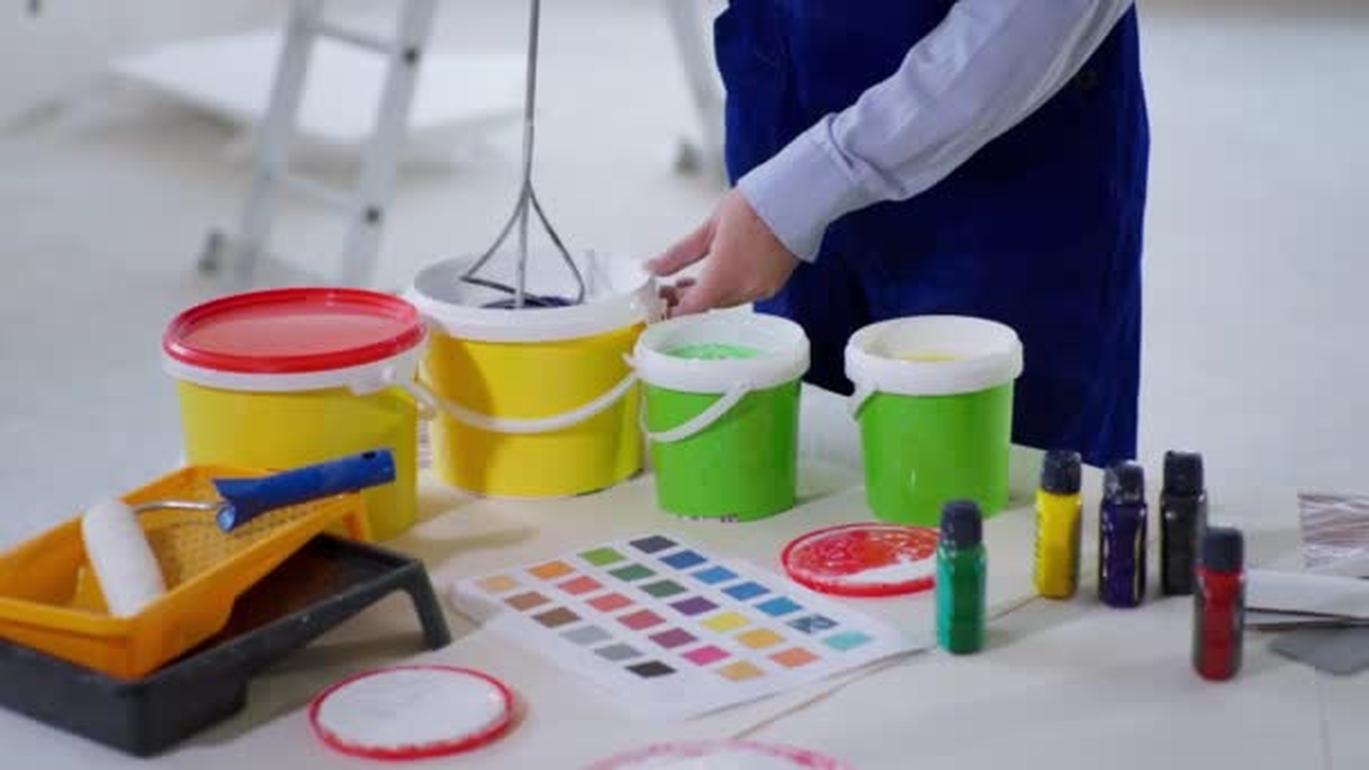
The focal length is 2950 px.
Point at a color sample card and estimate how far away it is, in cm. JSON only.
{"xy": [674, 624], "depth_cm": 200.2}
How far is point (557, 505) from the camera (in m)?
2.22
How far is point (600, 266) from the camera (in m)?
2.35
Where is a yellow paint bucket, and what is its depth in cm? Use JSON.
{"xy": [302, 386], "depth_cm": 209.2}
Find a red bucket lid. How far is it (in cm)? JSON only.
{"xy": [293, 332], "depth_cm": 217.9}
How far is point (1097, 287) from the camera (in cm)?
242.0
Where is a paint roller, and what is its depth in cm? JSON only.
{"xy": [230, 512], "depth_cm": 200.7}
